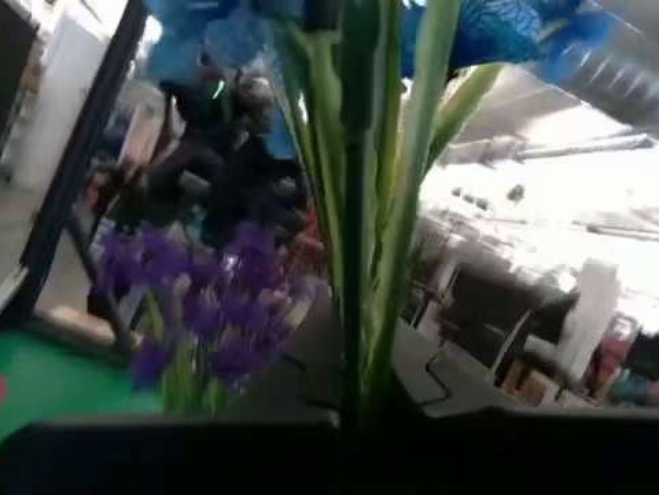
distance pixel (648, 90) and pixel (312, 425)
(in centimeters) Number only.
322.5
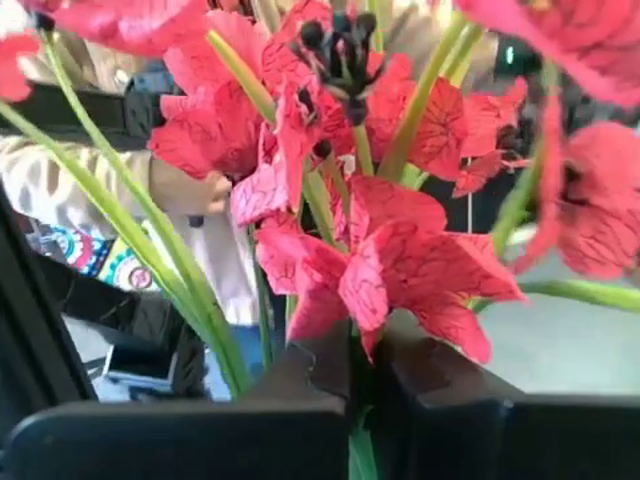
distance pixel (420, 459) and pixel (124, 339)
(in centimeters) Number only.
37.7
